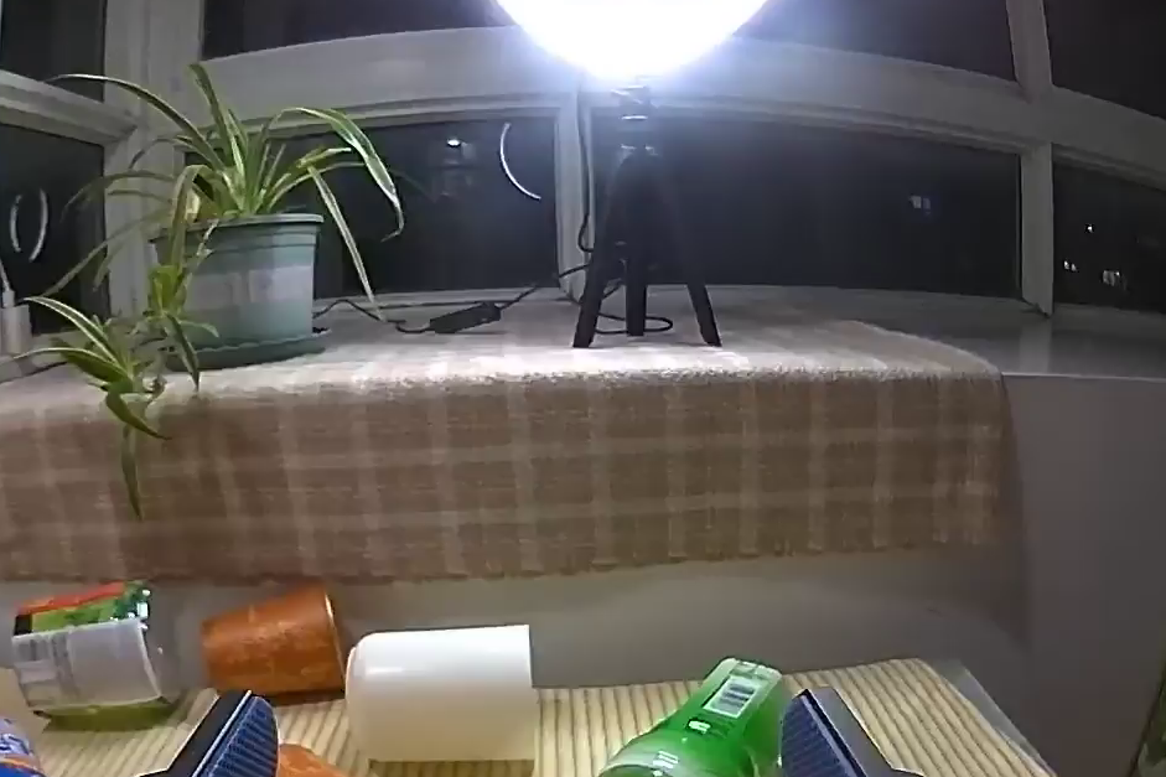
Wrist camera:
- I'm about to grab the orange cup at (279, 649). How wide is it? Use inches.
- My estimate is 2.3 in.
- In this image, is the white cup at (423, 694) narrower than 5.3 in? Write 1 for yes and 0 for no.
- 1
